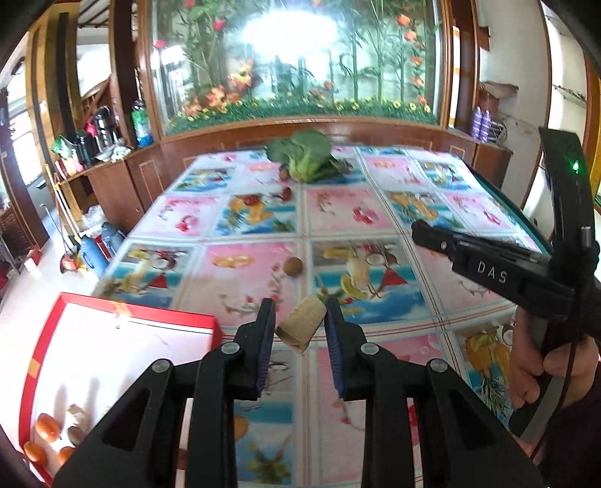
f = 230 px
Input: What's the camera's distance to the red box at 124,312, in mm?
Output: Approx. 187 millimetres
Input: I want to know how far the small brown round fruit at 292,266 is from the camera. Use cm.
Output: Approx. 25.3 centimetres
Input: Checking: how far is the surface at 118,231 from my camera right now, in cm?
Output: Approx. 121.4 centimetres
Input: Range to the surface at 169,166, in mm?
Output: Approx. 1215 millimetres
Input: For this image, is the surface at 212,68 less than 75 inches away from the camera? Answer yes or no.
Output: Yes
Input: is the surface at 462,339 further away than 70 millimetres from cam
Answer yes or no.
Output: Yes
